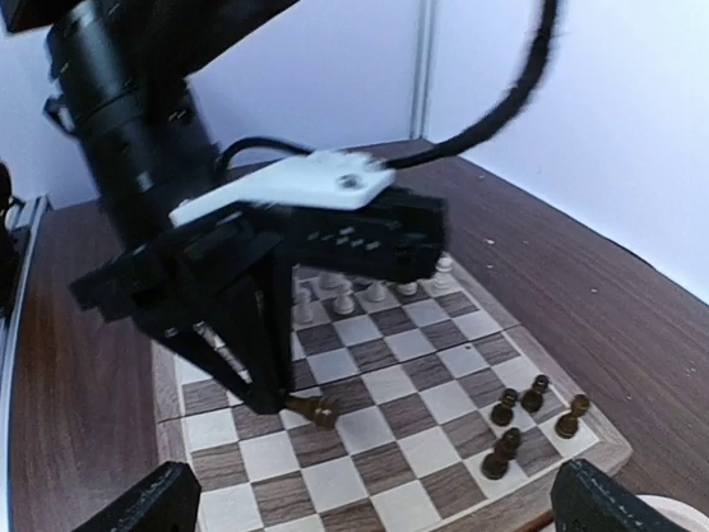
> need distance the spot at (x=255, y=327) to the spot at (x=439, y=476)
Answer in inches. Number only.
5.6
> need distance the spot at (x=606, y=49) to the spot at (x=569, y=35)
Answer in inches. Number only.
2.6
> need distance the spot at (x=436, y=302) to the spot at (x=696, y=151)
Answer in inches. Number only.
15.6
> Along the viewing direction, how far away is the spot at (x=606, y=49)? Answer in inches. Number only.
18.7
> Depth reading at the spot at (x=255, y=327)? Answer in inches. Number only.
6.9
> distance camera the spot at (x=439, y=476)
Answer in inches. Number only.
9.0
> what depth is the spot at (x=569, y=35) at
Answer in inches. Number only.
20.4
> What's farther from the viewpoint: the spot at (x=49, y=124) or the spot at (x=696, y=151)?
spot at (x=49, y=124)
